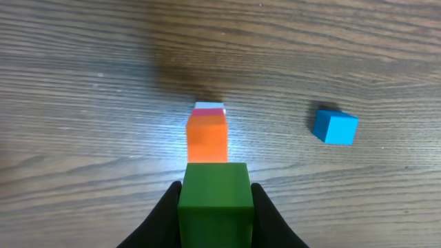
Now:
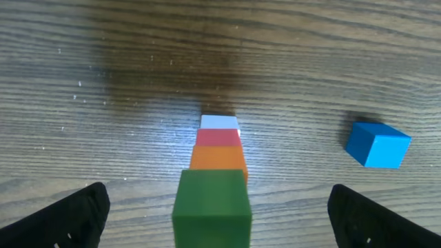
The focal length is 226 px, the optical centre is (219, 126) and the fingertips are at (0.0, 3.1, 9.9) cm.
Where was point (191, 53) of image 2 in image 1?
[189, 52]
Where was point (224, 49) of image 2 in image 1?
[214, 50]
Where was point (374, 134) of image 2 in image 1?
[330, 116]
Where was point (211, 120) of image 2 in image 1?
[203, 107]
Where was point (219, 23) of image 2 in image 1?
[210, 30]
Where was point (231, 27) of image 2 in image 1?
[219, 33]
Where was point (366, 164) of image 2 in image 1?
[326, 141]
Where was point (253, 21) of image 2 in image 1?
[236, 29]
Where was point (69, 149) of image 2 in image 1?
[87, 130]
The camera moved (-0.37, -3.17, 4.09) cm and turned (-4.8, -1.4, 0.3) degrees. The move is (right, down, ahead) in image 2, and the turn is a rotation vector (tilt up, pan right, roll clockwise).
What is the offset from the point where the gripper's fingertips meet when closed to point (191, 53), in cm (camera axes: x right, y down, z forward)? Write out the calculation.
In image 1: (189, 52)
Lens distortion: small
Without the rotation = (189, 52) rotated by (4.8, 1.4, -0.3) degrees = (193, 31)
Shift in y = 31 − 53 = -22 px
Pixels from centre = 31 − 126 = -95 px
Depth = (focal length × move down − pixels from centre × move ahead) ÷ shift = (226 × (-3.17) − (-95) × 4.09) ÷ (-22) = (-716.42 − (-388.55)) ÷ (-22) = -327.87 ÷ (-22) = 14.9 cm
Right of the camera = (x − centre x) × depth ÷ focal length = (191 − 219) × 14.9 ÷ 226 = -1.8 cm
Down from the camera = (y − centre y) × depth ÷ focal length = (53 − 126) × 14.9 ÷ 226 = -4.8 cm
From the fingertips = (right, down, depth) − fingertips = (-1.8, -4.8, 14.9) − (0.0, 3.1, 9.9) = (-1.8, -7.9, 5.0) cm
Between the fingers? no
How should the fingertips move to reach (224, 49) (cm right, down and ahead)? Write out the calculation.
In image 1: (214, 50)
Lens distortion: small
Without the rotation = (214, 50) rotated by (4.8, 1.4, -0.3) degrees = (219, 28)
Shift in y = 28 − 49 = -21 px
Pixels from centre = 28 − 126 = -98 px
Depth = (focal length × move down − pixels from centre × move ahead) ÷ shift = (226 × (-3.17) − (-98) × 4.09) ÷ (-21) = (-716.42 − (-400.82)) ÷ (-21) = -315.6 ÷ (-21) = 15.0 cm
Right of the camera = (x − centre x) × depth ÷ focal length = (224 − 219) × 15.0 ÷ 226 = 0.3 cm
Down from the camera = (y − centre y) × depth ÷ focal length = (49 − 126) × 15.0 ÷ 226 = -5.1 cm
From the fingertips = (right, down, depth) − fingertips = (0.3, -5.1, 15.0) − (0.0, 3.1, 9.9) = (0.3, -8.2, 5.1) cm
Between the fingers? no
